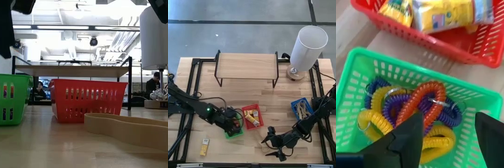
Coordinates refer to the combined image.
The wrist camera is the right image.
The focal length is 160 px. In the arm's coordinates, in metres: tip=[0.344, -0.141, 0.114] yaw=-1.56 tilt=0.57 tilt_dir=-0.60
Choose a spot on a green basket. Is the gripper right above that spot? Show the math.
Green basket: pixel (354, 96)
Spot straight below the gripper: (427, 117)
Error right in the image ≈ -0.067 m
Error up in the image ≈ 0.021 m
Image right, in the arm's axes = (cos(yaw), sin(yaw)) = (cos(-1.56), sin(-1.56)) = (0.011, -1.000)
Image up, in the arm's axes = (-sin(yaw), cos(yaw)) = (1.000, 0.011)
Move = error right × image right + error up × image up = -0.067 × (0.011, -1.000) + 0.021 × (1.000, 0.011) = (0.020, 0.067) m
Target = tip + move = (0.344, -0.141) + (0.020, 0.067) = (0.364, -0.074) m
Distance to move = √(0.020² + 0.067²) = 0.070 m
Lined up (within 0.02 m)? 0.070 ≥ 0.02, so no
